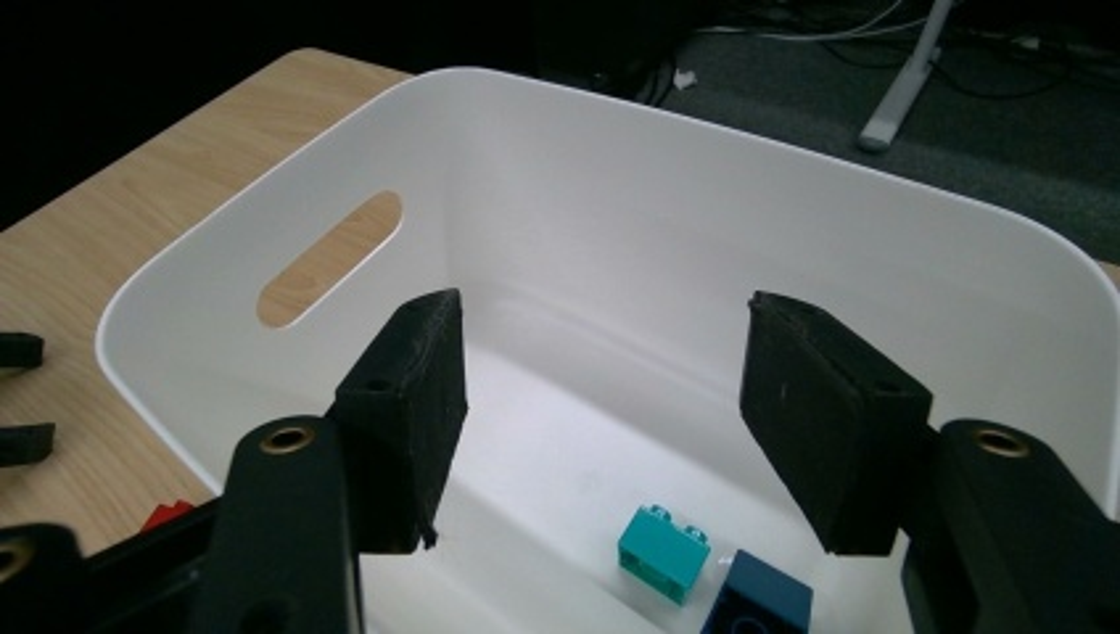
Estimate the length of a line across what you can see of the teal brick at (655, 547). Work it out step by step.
True span ≈ 3.3 cm
Endpoints: (624, 530), (699, 573)
Apparent span = √((699 − 624)² + (573 − 530)²) = 86 px
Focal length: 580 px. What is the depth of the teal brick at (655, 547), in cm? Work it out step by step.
Distance = focal length × true span ÷ apparent span = 580 × 3.3 ÷ 86 = 22.3 cm
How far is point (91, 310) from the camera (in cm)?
40.1
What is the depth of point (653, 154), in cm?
22.5
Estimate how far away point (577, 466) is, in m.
0.285
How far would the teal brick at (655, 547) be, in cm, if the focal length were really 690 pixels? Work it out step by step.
Distance = focal length × true span ÷ apparent span = 690 × 3.3 ÷ 86 = 26.5 cm
